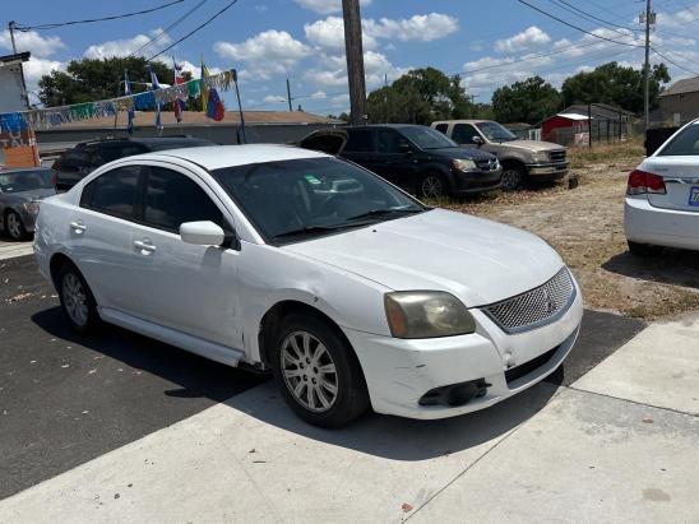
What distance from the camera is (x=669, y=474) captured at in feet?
9.70

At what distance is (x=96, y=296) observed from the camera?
525cm

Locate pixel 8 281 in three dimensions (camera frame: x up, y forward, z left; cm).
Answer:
(-25, 842, 441)

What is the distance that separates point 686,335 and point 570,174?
1315 centimetres

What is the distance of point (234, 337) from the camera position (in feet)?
13.2

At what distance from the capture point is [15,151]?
2122 centimetres

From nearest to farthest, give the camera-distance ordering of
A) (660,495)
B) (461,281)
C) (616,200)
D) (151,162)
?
1. (660,495)
2. (461,281)
3. (151,162)
4. (616,200)

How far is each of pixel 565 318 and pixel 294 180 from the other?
203cm

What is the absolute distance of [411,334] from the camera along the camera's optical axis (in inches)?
125

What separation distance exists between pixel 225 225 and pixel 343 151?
9617 mm

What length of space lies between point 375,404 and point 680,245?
4.12 meters

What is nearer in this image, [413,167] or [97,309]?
[97,309]

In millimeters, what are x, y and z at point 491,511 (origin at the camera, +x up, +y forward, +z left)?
(-1098, 2796, -625)

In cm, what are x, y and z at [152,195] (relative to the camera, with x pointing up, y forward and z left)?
(48, 471, 144)

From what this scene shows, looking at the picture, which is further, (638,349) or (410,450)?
(638,349)

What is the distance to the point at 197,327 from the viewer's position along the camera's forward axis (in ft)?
14.0

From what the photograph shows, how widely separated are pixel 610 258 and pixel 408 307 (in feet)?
15.5

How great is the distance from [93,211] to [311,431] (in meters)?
2.81

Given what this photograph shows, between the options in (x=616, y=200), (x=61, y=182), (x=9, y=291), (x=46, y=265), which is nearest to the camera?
(x=46, y=265)

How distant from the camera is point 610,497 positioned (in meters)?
2.82

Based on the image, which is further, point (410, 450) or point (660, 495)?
point (410, 450)

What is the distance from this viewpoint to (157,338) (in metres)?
4.64

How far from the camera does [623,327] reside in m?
4.97
